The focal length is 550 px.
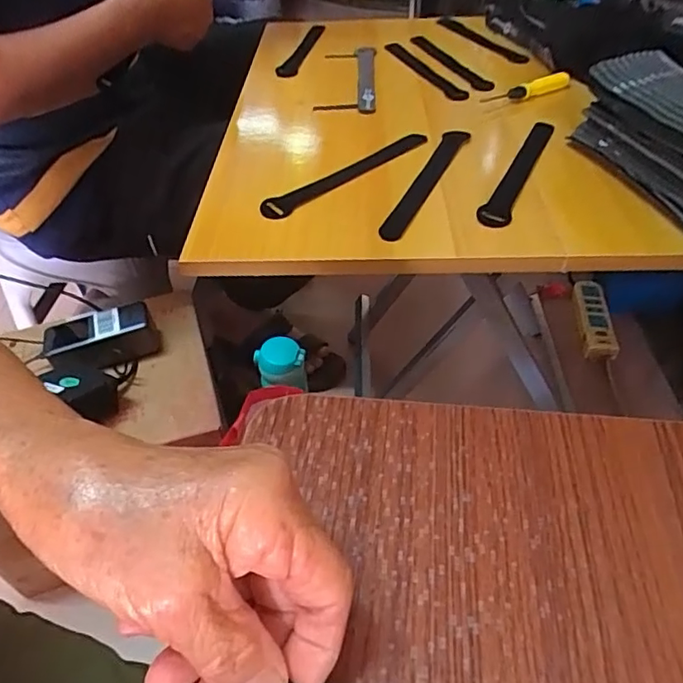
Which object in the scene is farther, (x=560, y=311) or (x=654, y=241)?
(x=560, y=311)

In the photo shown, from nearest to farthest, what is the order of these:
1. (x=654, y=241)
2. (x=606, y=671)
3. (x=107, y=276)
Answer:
(x=606, y=671) → (x=654, y=241) → (x=107, y=276)

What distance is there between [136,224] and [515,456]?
632 millimetres

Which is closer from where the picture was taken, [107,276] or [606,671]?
[606,671]

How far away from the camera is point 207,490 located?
16.4 cm

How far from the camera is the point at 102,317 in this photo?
0.724m

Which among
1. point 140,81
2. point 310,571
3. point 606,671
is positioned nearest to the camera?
point 310,571

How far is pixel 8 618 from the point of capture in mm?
328

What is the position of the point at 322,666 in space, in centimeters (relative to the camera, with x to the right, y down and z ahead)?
(-0.6, 10.8, 18.5)

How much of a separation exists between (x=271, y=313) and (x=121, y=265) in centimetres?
28.9

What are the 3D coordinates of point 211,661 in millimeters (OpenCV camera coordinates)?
(-39, 96, 167)

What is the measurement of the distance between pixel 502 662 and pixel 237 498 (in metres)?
0.121

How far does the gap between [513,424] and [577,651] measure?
0.335 feet

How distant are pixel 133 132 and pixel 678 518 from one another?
743 mm

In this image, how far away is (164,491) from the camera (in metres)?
0.166

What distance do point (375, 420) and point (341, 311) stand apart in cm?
83.0

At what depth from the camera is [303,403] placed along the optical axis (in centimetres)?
29.0

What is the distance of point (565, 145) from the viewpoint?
564 mm

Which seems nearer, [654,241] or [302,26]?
[654,241]

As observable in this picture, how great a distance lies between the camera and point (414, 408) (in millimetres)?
285

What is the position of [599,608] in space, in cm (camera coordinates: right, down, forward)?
(10.0, 10.3, 21.5)

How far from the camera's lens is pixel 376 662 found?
20.4 centimetres

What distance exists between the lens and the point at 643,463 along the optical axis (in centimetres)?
25.9
